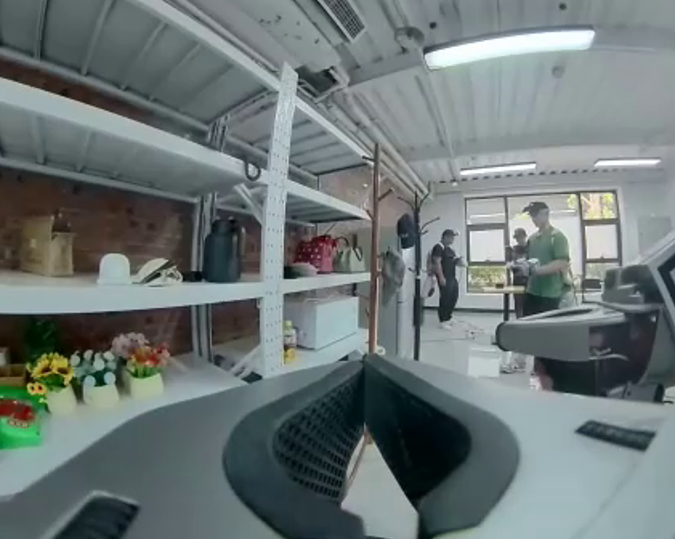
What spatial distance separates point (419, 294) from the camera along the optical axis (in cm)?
202.7

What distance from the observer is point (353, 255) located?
1.569 m

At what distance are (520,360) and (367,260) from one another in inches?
82.92

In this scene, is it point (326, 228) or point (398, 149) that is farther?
point (398, 149)

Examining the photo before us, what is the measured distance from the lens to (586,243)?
366.1 centimetres

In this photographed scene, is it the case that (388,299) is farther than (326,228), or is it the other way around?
(326,228)

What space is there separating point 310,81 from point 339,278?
5.631ft

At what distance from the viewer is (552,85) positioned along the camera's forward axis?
4.872ft

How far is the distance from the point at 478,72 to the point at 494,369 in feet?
9.747

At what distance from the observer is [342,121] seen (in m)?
2.061

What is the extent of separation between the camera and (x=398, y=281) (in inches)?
44.07

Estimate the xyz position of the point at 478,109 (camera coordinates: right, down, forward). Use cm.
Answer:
(162.1, -185.2, 217.9)

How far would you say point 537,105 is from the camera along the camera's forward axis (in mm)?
1835

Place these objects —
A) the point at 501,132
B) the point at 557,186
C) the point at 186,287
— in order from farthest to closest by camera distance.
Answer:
the point at 557,186 > the point at 501,132 > the point at 186,287

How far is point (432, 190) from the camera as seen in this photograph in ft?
16.470

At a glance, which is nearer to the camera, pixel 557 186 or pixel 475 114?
pixel 475 114

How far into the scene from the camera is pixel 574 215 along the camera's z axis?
12.240ft

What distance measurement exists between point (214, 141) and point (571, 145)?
4.189m

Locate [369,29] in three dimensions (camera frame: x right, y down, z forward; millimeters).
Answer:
(200, -1811, 1322)

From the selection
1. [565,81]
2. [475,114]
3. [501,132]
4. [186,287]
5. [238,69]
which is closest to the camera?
[186,287]

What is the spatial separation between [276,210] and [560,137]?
393.4 cm

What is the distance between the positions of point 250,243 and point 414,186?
11.463 ft

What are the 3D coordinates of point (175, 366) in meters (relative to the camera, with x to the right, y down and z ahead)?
(-0.764, 0.464, 1.018)
